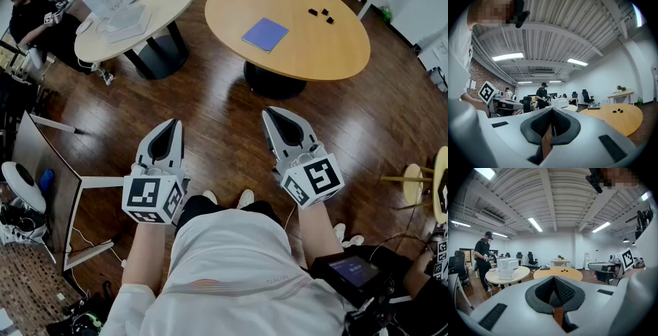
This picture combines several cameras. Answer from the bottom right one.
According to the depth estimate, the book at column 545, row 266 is 1.3 m from the camera.
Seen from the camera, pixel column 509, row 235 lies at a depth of 3.9 m.
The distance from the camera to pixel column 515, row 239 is 3.8 m.
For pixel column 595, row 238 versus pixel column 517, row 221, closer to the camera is pixel column 517, row 221.
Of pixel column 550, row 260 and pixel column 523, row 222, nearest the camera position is pixel column 523, row 222.
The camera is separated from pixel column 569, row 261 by 2.6 m.
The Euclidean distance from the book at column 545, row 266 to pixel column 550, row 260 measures 2.2 m.
